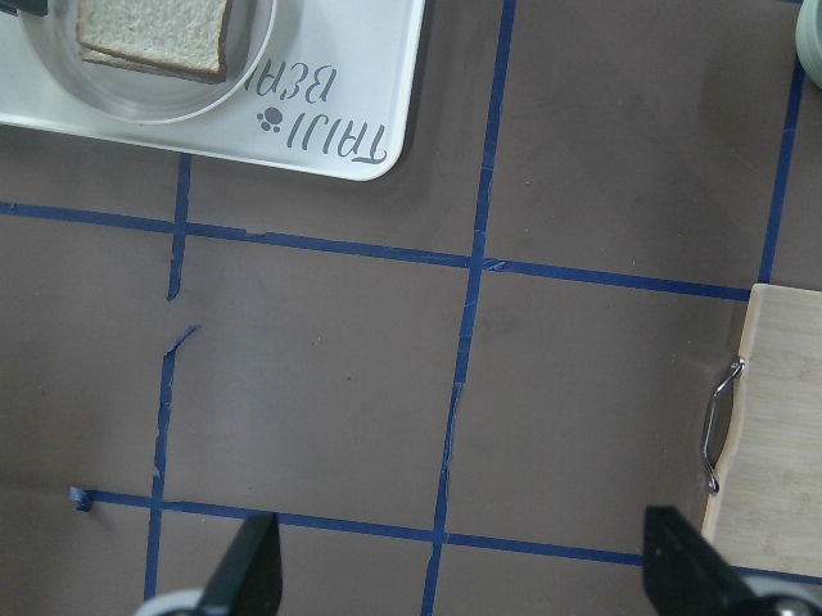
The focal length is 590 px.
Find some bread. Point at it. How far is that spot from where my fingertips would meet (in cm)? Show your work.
Where the fingertips would meet: at (458, 527), depth ≈ 16.0 cm
Bread: at (167, 37), depth ≈ 43.4 cm
Ahead = object depth - fingertip depth = 43.4 - 16.0 = 27.4 cm
Right of the fingertips ≈ -19.5 cm
Down from the fingertips ≈ -25.6 cm
Distance = √(ahead² + right² + down²) = √(27.4² + (-19.5)² + (-25.6)²) = 42.3 cm
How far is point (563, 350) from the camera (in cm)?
49.8
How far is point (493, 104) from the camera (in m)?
0.48
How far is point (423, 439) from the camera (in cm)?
50.7
